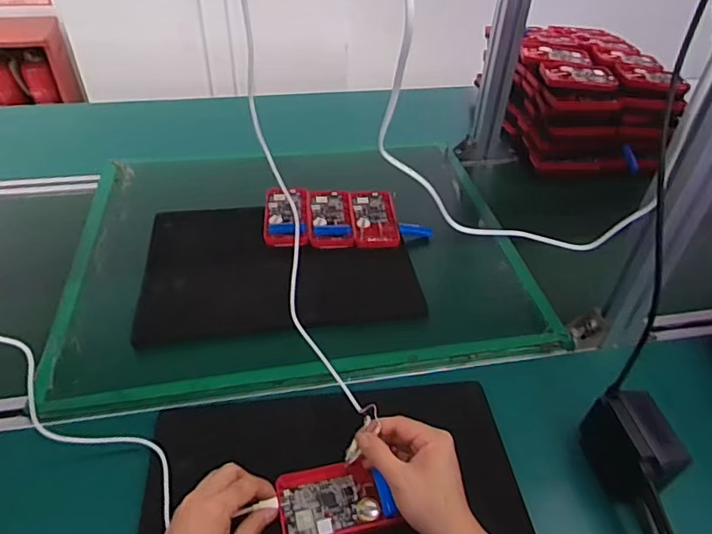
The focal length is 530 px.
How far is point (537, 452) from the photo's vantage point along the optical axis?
61.4 centimetres

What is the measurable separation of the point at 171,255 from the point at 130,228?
0.337ft

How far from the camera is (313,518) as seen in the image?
46.7cm

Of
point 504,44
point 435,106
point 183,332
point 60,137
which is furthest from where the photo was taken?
point 60,137

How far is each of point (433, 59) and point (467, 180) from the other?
0.533m

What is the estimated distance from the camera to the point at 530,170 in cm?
98.4

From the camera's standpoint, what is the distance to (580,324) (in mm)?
664

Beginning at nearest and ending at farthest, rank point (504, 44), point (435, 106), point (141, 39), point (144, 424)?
point (144, 424) → point (504, 44) → point (435, 106) → point (141, 39)

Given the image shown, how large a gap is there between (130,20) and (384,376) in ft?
5.487

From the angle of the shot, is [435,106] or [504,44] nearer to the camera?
[504,44]

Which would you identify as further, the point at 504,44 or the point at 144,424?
the point at 504,44

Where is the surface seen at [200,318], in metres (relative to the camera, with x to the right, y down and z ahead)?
(-0.187, 0.062, 0.646)

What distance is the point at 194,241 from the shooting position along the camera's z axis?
0.728 m

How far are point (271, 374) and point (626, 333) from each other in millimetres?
415

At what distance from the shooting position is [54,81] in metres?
2.068

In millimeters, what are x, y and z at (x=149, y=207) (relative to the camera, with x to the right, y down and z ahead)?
(-304, -88, 791)

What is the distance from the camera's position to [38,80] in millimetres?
2052

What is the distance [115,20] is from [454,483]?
188.8 centimetres

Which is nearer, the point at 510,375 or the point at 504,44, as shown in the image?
the point at 510,375

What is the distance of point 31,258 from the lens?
2.824ft

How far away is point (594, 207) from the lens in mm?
923

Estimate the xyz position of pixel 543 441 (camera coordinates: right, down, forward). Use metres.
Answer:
(0.219, 0.204, 0.619)

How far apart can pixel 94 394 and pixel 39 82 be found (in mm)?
1951
